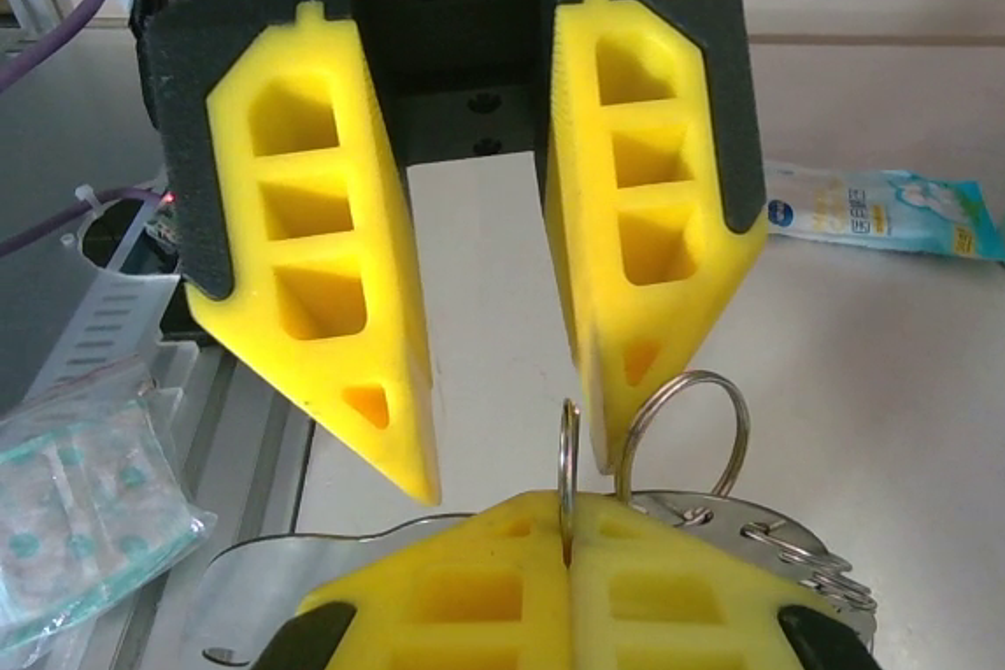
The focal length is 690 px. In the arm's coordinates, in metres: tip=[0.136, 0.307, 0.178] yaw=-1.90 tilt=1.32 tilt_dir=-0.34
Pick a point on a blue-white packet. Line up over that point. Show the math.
Blue-white packet: pixel (869, 206)
Where the gripper would land: below the picture
Offset right in the picture: about 0.194 m
Offset up in the picture: about 0.303 m
Picture right, in the arm's axes = (cos(yaw), sin(yaw)) = (cos(-1.90), sin(-1.90)) = (-0.323, -0.946)
Picture up, in the arm's axes = (-sin(yaw), cos(yaw)) = (0.946, -0.323)
Move = offset right * picture right + offset up * picture up = 0.194 * (-0.323, -0.946) + 0.303 * (0.946, -0.323) = (0.224, -0.281) m
Target = tip + move = (0.136, 0.307) + (0.224, -0.281) = (0.360, 0.026) m
Length of the move = sqrt(0.224^2 + (-0.281)^2) = 0.359 m
Lined up before the move (within 0.02 m)? 0.359 >= 0.02, so no
